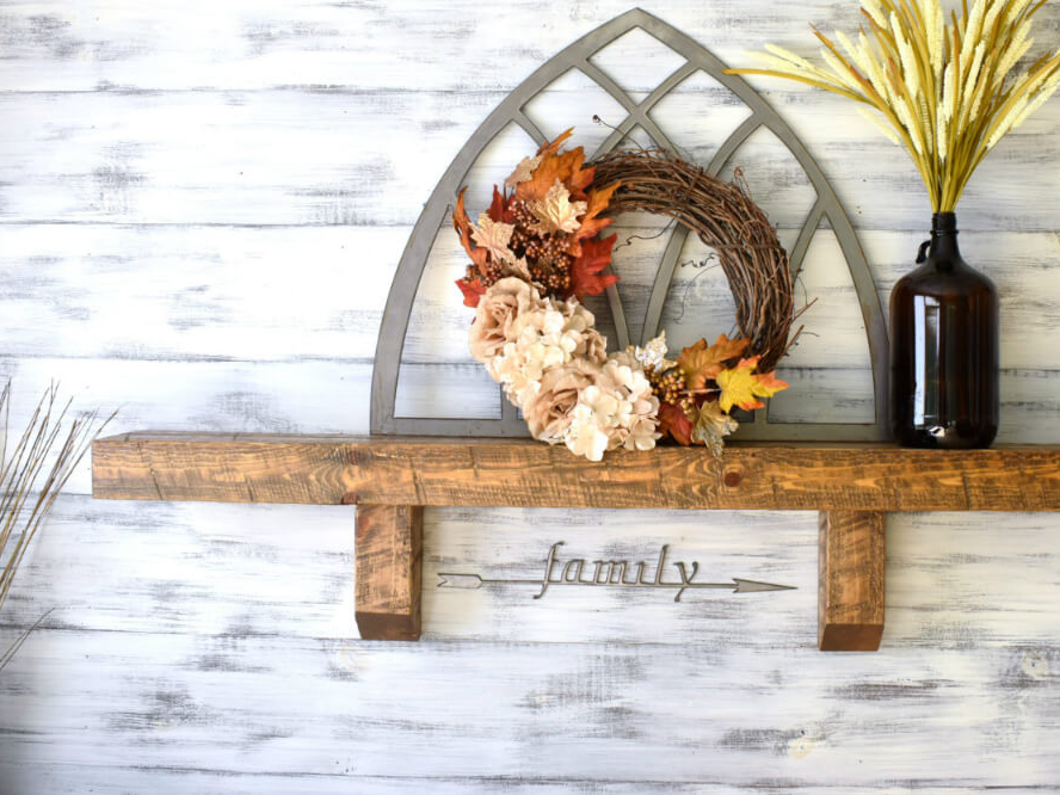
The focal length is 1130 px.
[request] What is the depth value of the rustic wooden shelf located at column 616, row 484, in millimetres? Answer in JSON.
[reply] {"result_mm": 1409}
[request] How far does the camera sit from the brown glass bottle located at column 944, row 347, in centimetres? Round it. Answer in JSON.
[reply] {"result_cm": 143}
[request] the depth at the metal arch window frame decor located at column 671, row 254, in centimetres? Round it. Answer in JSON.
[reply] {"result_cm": 157}
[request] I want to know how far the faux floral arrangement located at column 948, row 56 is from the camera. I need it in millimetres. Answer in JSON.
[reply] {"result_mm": 1561}
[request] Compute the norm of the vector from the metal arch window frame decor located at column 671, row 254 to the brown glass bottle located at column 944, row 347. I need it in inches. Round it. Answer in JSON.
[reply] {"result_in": 15}
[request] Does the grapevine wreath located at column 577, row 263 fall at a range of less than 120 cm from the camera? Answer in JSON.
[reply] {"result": false}
